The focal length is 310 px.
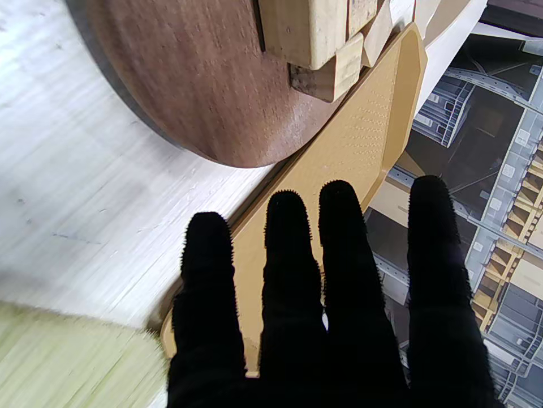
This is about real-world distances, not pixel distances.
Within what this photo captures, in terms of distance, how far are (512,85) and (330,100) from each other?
62.7 cm

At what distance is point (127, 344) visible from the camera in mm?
171

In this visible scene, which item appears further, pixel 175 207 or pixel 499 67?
pixel 499 67

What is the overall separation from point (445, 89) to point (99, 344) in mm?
704

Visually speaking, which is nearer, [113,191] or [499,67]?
[113,191]

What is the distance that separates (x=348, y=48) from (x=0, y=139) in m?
0.138

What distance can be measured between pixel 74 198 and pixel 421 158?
0.615 metres

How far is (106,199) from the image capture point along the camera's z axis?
0.132m

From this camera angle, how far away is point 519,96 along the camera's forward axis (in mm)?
549

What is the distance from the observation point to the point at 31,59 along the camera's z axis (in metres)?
0.096

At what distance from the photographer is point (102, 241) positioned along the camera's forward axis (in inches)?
5.50

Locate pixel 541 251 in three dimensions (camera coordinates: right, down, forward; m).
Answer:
(0.477, 0.084, 0.489)

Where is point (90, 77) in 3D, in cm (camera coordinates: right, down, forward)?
(-5.9, -4.2, 10.9)

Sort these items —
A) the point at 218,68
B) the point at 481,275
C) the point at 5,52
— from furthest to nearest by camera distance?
the point at 481,275 → the point at 218,68 → the point at 5,52

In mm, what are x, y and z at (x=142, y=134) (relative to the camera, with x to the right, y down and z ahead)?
(-51, -28, 132)

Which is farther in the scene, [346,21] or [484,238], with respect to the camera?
[484,238]

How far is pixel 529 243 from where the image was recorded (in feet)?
1.633

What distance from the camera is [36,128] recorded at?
0.342ft

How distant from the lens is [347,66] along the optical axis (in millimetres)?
156

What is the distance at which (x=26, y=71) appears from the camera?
0.096 m

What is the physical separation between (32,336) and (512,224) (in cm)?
65.4

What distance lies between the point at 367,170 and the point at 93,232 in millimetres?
350

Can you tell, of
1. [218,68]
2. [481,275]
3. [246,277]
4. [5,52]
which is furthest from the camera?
[481,275]
